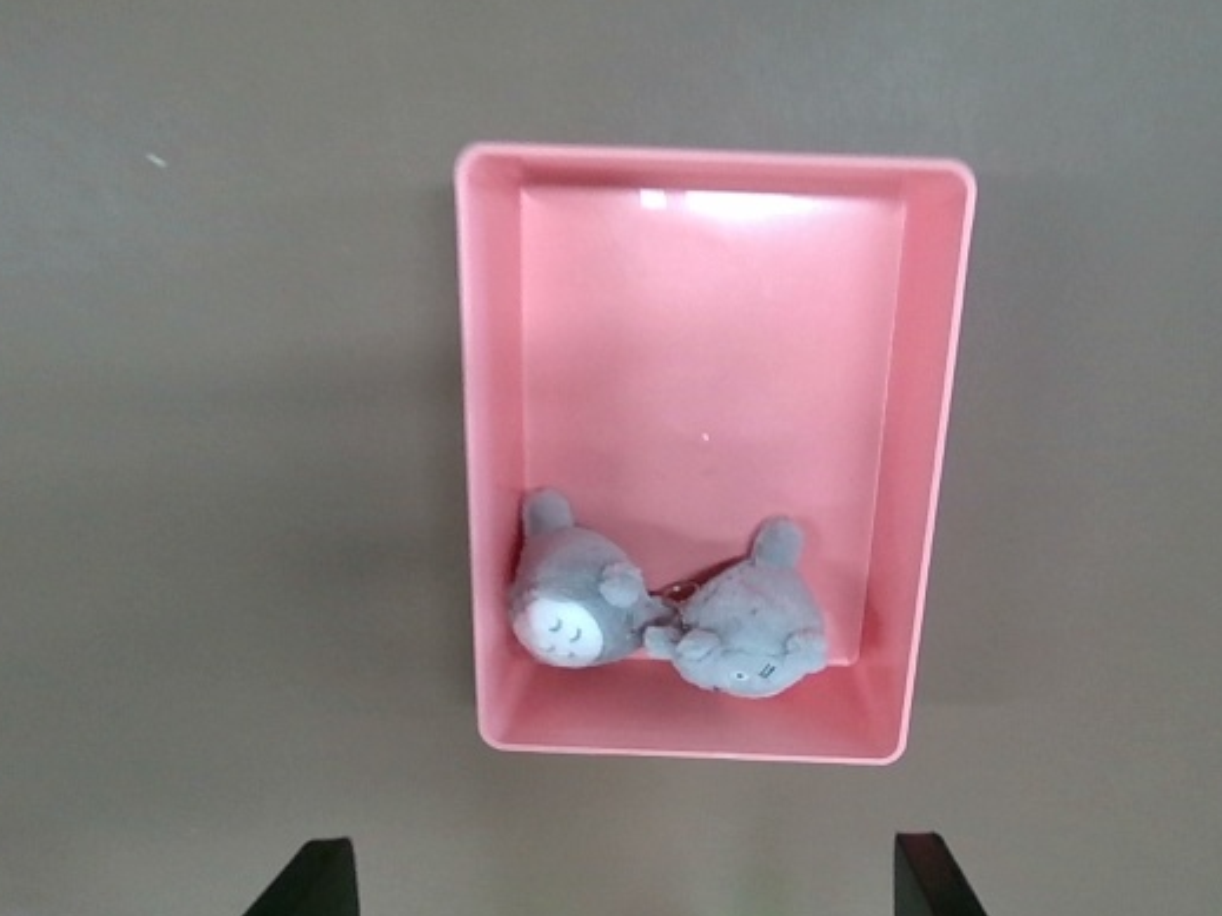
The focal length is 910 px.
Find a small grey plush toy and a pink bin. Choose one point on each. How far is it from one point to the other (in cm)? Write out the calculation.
Small grey plush toy: at (582, 608), depth ≈ 51.5 cm
Pink bin: at (709, 337), depth ≈ 53.8 cm
Offset in the image plane ≈ 17.3 cm
Depth offset = 53.8 - 51.5 = 2.3 cm
Distance = √(offset in the image plane² + depth offset²) = √(17.3² + 2.3²) = 17.5 cm
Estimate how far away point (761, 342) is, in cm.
53.8
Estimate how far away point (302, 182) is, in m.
0.514
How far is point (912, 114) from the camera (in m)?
0.495
